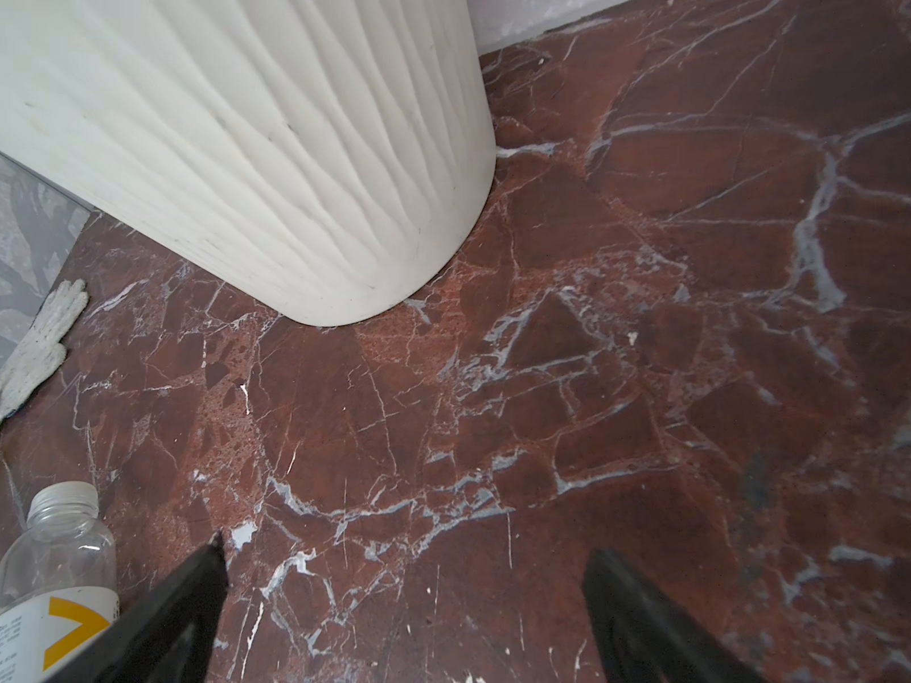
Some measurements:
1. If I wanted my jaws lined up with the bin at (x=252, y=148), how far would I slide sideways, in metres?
0.055 metres to the left to line up with the bin at (x=252, y=148).
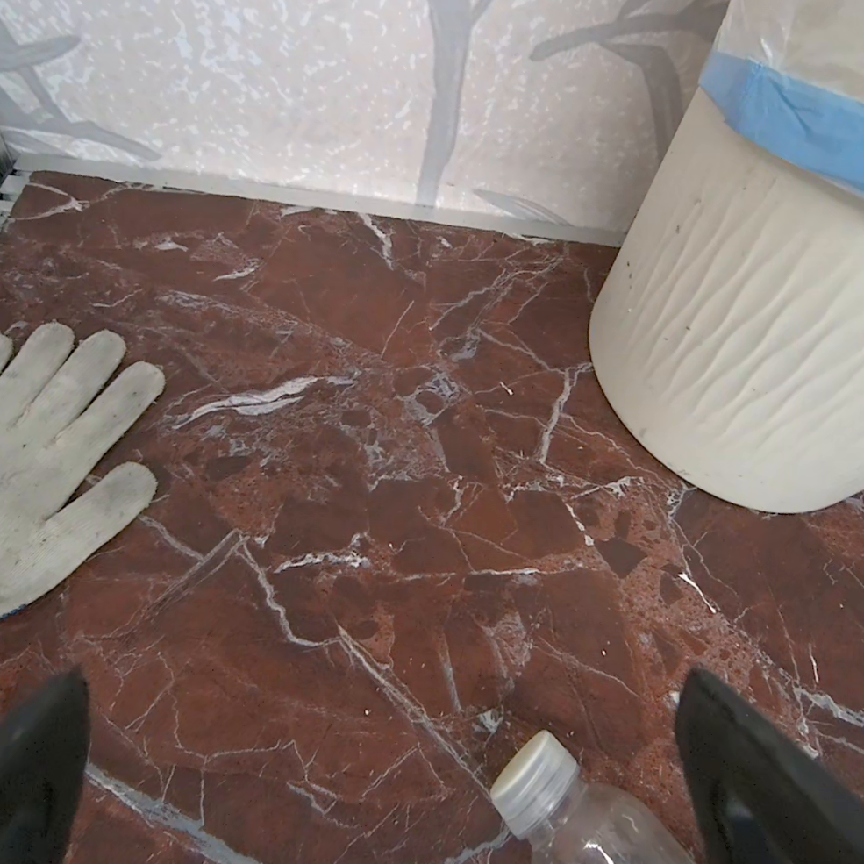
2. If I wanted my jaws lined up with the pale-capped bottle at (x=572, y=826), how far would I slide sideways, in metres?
0.084 metres to the right to line up with the pale-capped bottle at (x=572, y=826).
